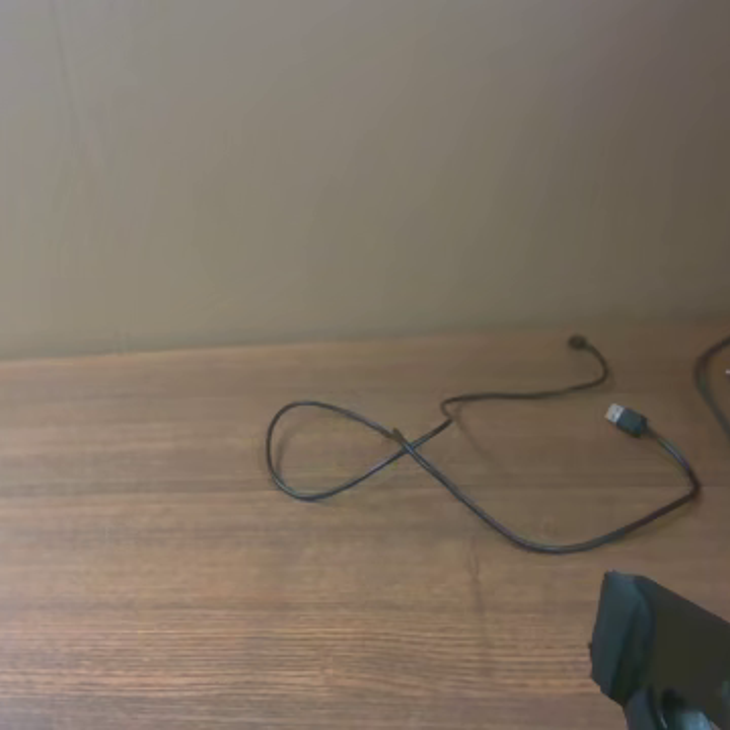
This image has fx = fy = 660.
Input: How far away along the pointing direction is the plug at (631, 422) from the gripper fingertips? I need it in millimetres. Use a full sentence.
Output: The approach-axis offset between the TCP and the plug at (631, 422) is 318 mm.
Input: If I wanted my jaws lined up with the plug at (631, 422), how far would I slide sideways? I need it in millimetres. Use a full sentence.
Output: To line the gripper up with the plug at (631, 422), it needs to move 228 mm to the right.
